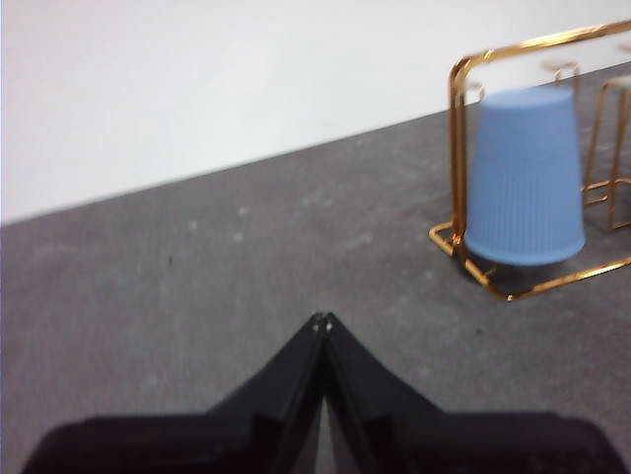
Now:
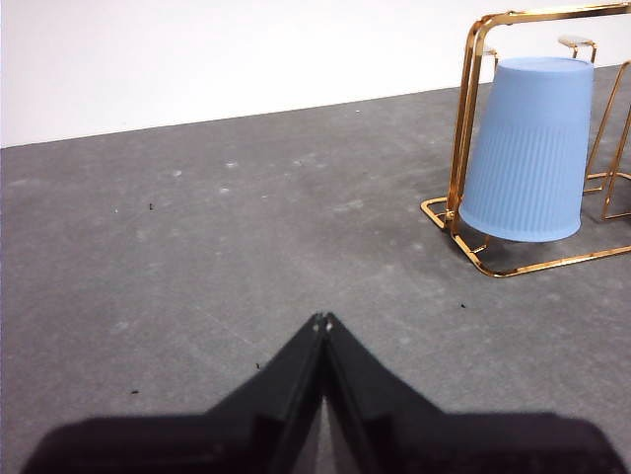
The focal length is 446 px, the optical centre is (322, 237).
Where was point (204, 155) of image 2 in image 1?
[217, 204]
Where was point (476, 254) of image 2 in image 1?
[488, 276]
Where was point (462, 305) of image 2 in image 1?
[478, 331]
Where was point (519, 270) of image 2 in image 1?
[532, 288]
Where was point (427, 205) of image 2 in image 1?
[435, 233]
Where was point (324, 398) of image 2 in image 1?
on the gripper
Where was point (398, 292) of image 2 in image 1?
[414, 324]
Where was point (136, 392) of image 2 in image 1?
hidden
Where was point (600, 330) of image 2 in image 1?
[617, 344]
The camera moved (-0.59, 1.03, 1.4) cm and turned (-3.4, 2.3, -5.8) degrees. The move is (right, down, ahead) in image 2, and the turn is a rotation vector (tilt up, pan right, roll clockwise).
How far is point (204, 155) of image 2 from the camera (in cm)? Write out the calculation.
Match in image 1: (217, 204)
Lens distortion: small
Without the rotation = (217, 204) rotated by (3.4, -2.3, 5.8) degrees = (202, 165)
Parallax in y = 165 − 155 = 10 px
Pixels from centre = 165 − 237 = -72 px
Depth = (focal length × move down − pixels from centre × move ahead) / parallax = (446 × 1.03 − (-72) × 1.4) / 10 = (459.38 − (-100.8)) / 10 = 560.18 / 10 = 56.0 cm
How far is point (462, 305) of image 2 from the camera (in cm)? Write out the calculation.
Match in image 1: (478, 331)
Lens distortion: small
Without the rotation = (478, 331) rotated by (3.4, -2.3, 5.8) degrees = (448, 317)
Parallax in x = 448 − 462 = -14 px
Pixels from centre = 448 − 322 = 126 px
Depth = (focal length × move right − pixels from centre × move ahead) / parallax = (446 × (-0.59) − 126 × 1.4) / (-14) = (-263.14 − 176.4) / (-14) = -439.54 / (-14) = 31.4 cm
